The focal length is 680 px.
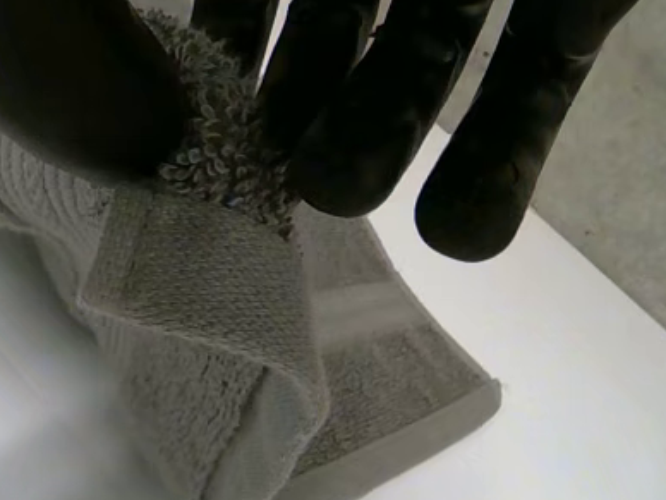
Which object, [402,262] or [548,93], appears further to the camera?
[402,262]

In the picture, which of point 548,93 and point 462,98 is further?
point 462,98

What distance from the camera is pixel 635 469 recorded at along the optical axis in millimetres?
452

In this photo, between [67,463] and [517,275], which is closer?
[67,463]

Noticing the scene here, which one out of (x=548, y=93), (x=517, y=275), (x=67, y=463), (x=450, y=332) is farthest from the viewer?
(x=517, y=275)

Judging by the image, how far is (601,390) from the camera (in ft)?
1.64

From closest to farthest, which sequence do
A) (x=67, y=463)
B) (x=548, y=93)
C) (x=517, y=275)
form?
(x=548, y=93) < (x=67, y=463) < (x=517, y=275)

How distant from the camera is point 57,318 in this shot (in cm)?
26.3

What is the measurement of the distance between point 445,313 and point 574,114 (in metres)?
0.30

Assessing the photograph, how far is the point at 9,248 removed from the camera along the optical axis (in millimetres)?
272

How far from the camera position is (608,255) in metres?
0.67

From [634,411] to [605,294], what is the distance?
0.506ft

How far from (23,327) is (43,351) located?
1.3 cm

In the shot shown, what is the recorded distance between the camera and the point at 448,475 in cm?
34.0

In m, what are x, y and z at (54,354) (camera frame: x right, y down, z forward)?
(-0.108, 0.041, 0.251)

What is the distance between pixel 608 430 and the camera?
0.47m

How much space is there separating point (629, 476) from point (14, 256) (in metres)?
0.39

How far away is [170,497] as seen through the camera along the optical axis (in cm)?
24.1

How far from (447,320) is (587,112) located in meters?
0.31

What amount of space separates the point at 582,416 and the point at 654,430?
0.09 metres

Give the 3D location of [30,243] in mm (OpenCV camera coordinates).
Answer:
(-131, -3, 280)

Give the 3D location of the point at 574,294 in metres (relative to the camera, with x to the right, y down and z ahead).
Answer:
(0.202, 0.038, 0.596)

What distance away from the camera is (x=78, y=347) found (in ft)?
0.85
